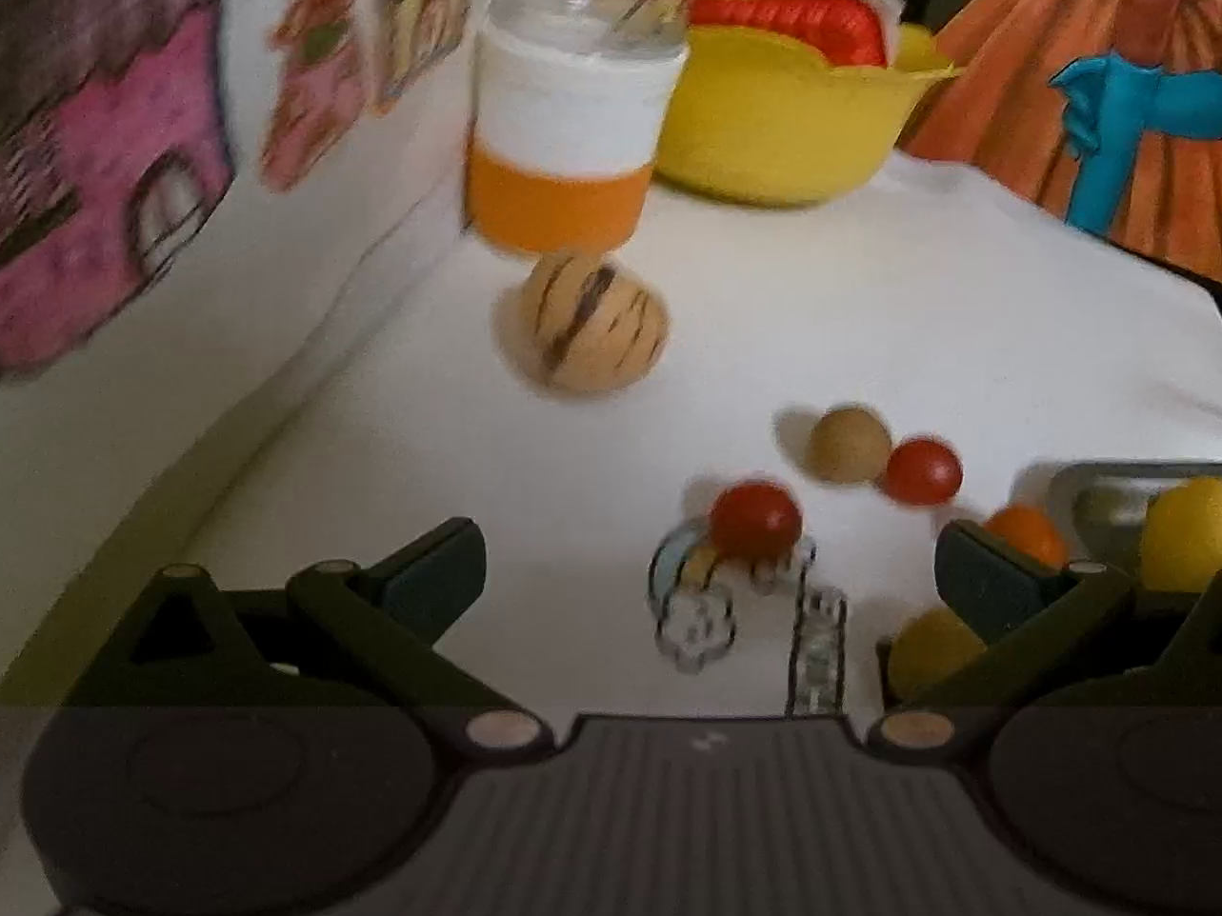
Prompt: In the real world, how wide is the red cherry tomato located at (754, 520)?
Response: approx. 2.6 centimetres

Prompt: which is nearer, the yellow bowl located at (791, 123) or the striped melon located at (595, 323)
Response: the striped melon

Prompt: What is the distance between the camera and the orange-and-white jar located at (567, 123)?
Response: approx. 24.9 centimetres

